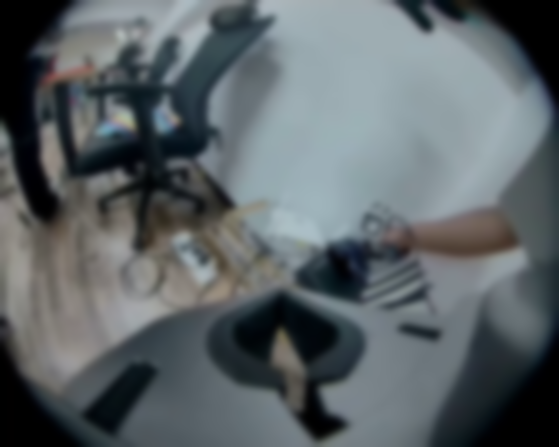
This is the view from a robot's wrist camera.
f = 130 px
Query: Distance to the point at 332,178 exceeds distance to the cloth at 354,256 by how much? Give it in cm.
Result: 7.0 centimeters
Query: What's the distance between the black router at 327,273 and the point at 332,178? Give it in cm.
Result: 32.4 centimeters
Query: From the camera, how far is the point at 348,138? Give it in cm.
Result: 35.7 centimeters
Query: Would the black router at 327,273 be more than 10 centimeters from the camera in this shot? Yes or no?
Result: yes
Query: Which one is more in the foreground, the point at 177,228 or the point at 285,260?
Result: the point at 285,260
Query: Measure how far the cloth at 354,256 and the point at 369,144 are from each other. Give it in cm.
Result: 35.4 centimeters
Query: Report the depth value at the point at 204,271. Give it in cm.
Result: 43.6 centimeters
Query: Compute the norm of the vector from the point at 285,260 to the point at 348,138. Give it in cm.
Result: 43.2 centimeters
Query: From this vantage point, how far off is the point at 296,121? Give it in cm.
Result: 43.1 centimeters
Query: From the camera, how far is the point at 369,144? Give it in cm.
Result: 32.9 centimeters
